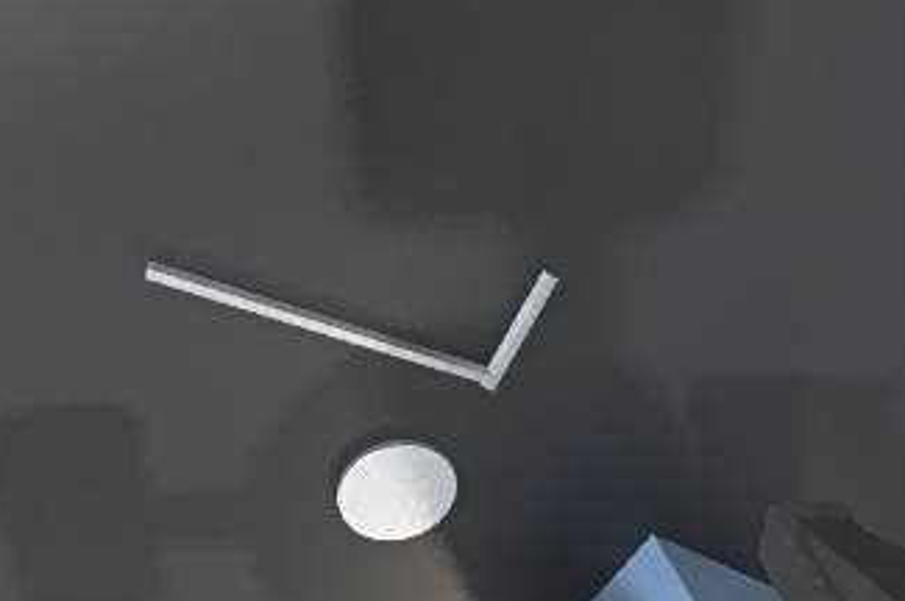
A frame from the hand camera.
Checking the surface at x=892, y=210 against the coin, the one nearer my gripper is the coin.
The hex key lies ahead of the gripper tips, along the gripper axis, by 53 millimetres.
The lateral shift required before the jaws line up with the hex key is 1 millimetre left.
